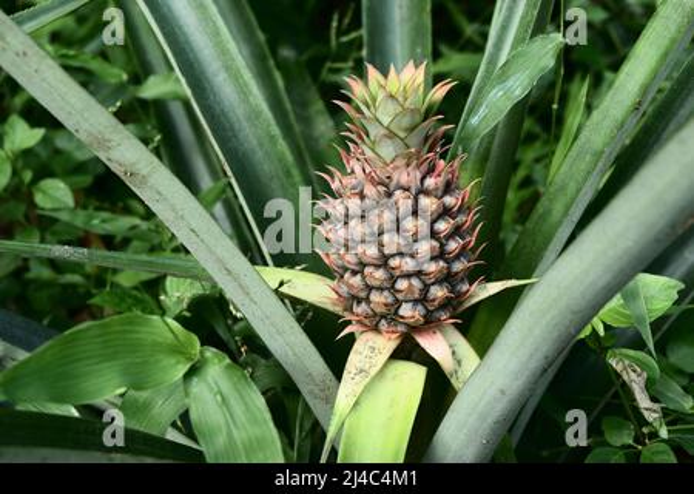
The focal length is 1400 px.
Could you tell me the width of the pineapple crown @ x=392, y=111? 0.072 metres
How far is the broad green leaf @ x=358, y=378 from where the picture was taken? 0.848 metres
Roughly how long would you say the broad green leaf @ x=358, y=378 is? 0.087 metres
How much does the pineapple @ x=397, y=210 measure along its longest side? 0.167 metres
Can you tell whether the pineapple @ x=397, y=210 is broader than 0.07 metres? Yes or no? Yes
